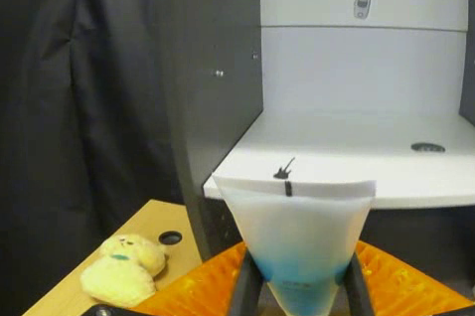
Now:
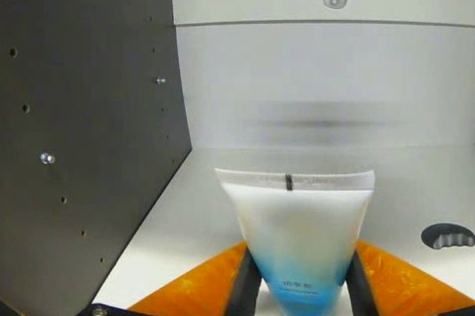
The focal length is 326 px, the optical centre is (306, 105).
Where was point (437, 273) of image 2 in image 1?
[419, 163]
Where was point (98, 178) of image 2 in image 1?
[226, 98]
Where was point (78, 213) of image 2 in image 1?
[216, 111]
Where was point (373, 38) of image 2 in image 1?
[384, 37]
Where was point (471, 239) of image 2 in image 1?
[442, 150]
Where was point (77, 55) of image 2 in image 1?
[225, 29]
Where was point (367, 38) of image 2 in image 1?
[380, 37]
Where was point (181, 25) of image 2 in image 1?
[265, 26]
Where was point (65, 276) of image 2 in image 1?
[204, 142]
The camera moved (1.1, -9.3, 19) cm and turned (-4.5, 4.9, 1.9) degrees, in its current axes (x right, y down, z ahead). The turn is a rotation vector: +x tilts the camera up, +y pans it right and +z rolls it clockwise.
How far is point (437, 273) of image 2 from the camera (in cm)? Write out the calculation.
Match in image 1: (419, 163)
Lens distortion: too large to triangulate
Depth by eye ≈ 18.9 cm
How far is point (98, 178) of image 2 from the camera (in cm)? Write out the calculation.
Match in image 1: (226, 98)
Lens distortion: too large to triangulate
Depth by eye ≈ 18.4 cm
